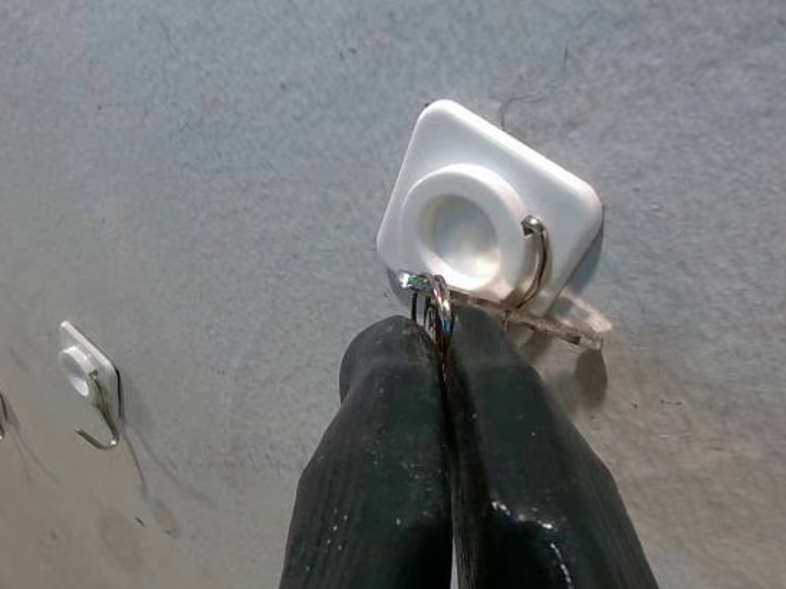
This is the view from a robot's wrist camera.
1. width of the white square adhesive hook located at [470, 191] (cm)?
4.4 centimeters
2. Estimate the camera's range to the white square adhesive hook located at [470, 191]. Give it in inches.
4.5 inches
